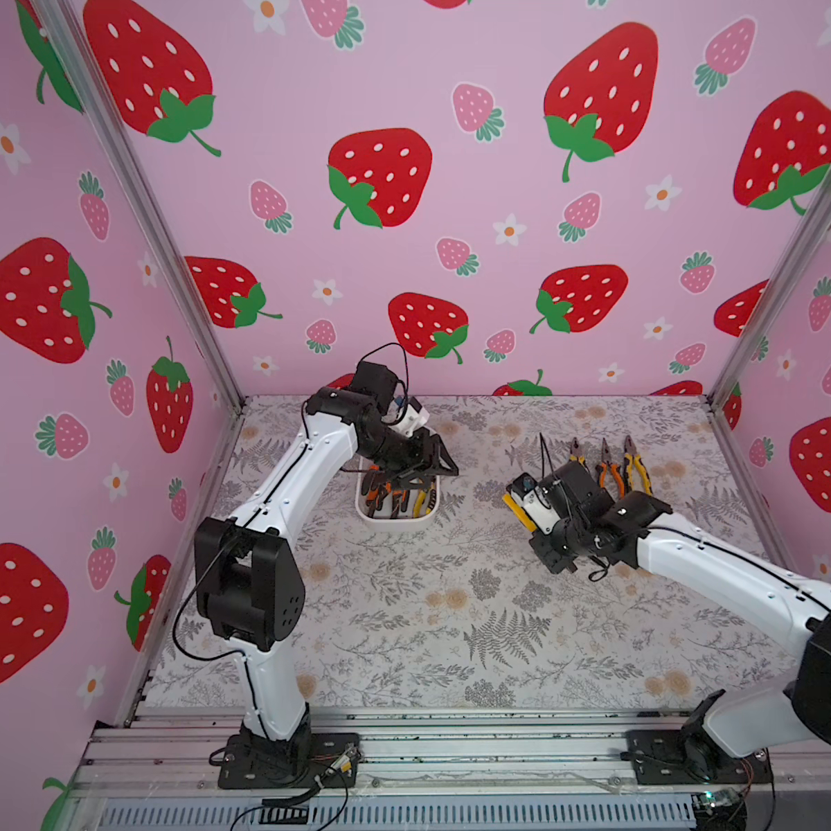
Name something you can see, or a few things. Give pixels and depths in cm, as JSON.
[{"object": "white plastic storage box", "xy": [373, 523], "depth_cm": 97.2}]
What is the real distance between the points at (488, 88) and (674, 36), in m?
0.274
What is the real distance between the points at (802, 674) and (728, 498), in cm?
68.1
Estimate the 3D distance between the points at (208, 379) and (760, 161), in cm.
118.3
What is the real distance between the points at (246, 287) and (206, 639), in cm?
68.0
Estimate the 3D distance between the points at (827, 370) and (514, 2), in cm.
78.9
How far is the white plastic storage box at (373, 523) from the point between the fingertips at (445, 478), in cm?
21.3
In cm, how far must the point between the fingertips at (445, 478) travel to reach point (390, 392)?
18.2
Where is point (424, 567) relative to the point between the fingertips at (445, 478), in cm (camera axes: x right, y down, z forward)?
-4.0, 17.5, 11.5
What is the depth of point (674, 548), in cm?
54.0
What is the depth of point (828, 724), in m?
0.448
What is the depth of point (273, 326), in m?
1.107
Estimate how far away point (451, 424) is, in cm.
118.6
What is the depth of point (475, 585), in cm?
93.3
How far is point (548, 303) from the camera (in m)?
1.079
